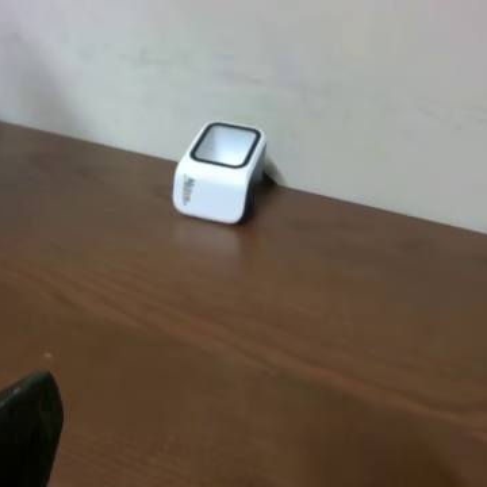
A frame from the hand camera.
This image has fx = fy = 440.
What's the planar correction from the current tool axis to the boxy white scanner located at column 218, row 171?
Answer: Move 6.4 centimetres left and 6.1 centimetres down.
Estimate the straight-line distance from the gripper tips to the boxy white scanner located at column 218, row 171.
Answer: About 41.7 centimetres straight-line.
